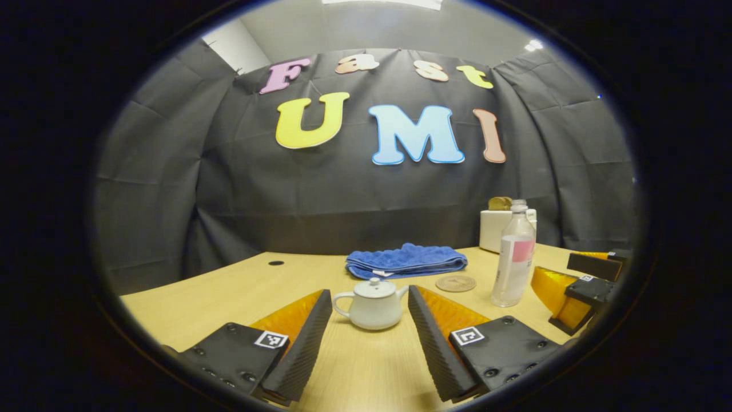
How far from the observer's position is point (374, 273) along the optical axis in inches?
18.05

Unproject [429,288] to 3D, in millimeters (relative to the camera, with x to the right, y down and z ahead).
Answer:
(143, 197, 363)

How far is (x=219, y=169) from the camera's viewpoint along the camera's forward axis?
667 mm

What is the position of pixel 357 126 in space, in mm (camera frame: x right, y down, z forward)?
(-37, -401, 693)

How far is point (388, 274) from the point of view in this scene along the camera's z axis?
1.478 ft

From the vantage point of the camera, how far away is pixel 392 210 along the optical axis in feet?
2.245

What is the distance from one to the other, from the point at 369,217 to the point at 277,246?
0.432m

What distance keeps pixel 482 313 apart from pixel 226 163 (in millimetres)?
1080

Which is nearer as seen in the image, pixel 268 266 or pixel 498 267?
pixel 498 267

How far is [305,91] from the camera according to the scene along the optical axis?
2.309 feet

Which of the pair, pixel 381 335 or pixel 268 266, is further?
pixel 268 266

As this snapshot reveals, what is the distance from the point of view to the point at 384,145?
2.250 feet

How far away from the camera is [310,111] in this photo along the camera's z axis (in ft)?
2.305

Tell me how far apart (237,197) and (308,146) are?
414mm

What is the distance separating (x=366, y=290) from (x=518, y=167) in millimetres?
947

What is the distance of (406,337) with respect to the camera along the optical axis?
0.191 meters

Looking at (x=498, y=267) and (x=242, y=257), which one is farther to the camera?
(x=242, y=257)
